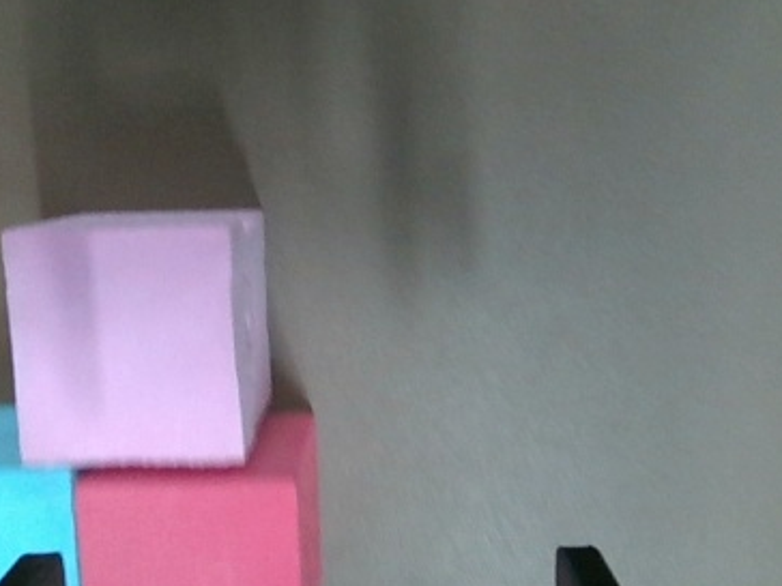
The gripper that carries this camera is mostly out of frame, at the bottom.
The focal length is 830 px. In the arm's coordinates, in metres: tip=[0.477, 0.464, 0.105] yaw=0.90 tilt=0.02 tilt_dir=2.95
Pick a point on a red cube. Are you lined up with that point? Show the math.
Red cube: at (198, 552)
Going straight down, the gripper lands at: (334, 403)
Offset right in the picture ~ -0.033 m
Offset up in the picture ~ -0.023 m
Picture right, in the arm's axes = (cos(yaw), sin(yaw)) = (cos(0.90), sin(0.90)) = (0.622, 0.783)
Picture up, in the arm's axes = (-sin(yaw), cos(yaw)) = (-0.783, 0.622)
Move = offset right * picture right + offset up * picture up = -0.033 * (0.622, 0.783) + (-0.023) * (-0.783, 0.622) = (-0.003, -0.040) m
Target = tip + move = (0.477, 0.464) + (-0.003, -0.040) = (0.474, 0.424) m
Length of the move = sqrt((-0.003)**2 + (-0.040)**2) = 0.040 m
Lined up (within 0.02 m)? 0.040 >= 0.02, so no
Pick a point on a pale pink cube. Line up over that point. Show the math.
Pale pink cube: at (136, 338)
Going straight down, the gripper lands at: (334, 403)
Offset right in the picture ~ -0.048 m
Offset up in the picture ~ 0.035 m
Picture right, in the arm's axes = (cos(yaw), sin(yaw)) = (cos(0.90), sin(0.90)) = (0.622, 0.783)
Picture up, in the arm's axes = (-sin(yaw), cos(yaw)) = (-0.783, 0.622)
Move = offset right * picture right + offset up * picture up = -0.048 * (0.622, 0.783) + 0.035 * (-0.783, 0.622) = (-0.057, -0.016) m
Target = tip + move = (0.477, 0.464) + (-0.057, -0.016) = (0.420, 0.448) m
Length of the move = sqrt((-0.057)**2 + (-0.016)**2) = 0.059 m
Lined up to begin with (within 0.02 m)? 0.059 >= 0.02, so no
